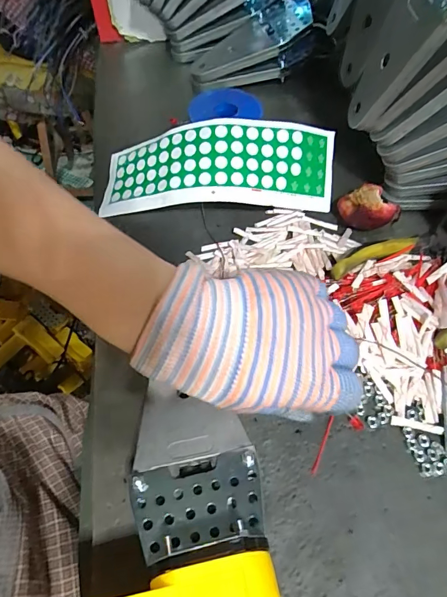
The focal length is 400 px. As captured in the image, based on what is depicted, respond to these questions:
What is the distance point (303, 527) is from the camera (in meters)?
0.227

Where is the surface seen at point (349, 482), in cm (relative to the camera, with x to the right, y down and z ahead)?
(7.5, 11.0, 23.9)

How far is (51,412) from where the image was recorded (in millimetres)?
412

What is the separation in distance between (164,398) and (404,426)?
15.4 cm

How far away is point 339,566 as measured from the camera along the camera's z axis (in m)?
0.216

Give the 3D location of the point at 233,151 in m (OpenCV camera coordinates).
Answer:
(0.008, -0.120, 0.329)

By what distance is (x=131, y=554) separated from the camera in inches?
8.52

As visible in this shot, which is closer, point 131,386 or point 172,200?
point 131,386

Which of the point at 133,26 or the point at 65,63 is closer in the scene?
the point at 133,26

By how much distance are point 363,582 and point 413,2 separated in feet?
1.144

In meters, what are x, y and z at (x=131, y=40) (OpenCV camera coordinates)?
(-0.123, -0.345, 0.536)

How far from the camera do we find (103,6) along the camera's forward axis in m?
0.493

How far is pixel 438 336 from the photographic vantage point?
27.2cm

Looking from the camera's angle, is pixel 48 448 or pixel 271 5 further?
pixel 271 5

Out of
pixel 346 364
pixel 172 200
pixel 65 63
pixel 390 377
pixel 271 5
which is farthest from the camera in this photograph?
pixel 65 63

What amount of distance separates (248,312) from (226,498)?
98 millimetres

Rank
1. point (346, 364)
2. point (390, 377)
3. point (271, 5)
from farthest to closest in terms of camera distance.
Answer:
point (271, 5), point (390, 377), point (346, 364)

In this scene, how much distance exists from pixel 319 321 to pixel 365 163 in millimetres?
308

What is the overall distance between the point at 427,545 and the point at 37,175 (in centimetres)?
29.8

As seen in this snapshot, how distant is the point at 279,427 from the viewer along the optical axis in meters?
0.257

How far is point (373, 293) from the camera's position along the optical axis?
0.992ft

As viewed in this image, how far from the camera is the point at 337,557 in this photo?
219 mm

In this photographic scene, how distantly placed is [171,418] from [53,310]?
0.850 metres
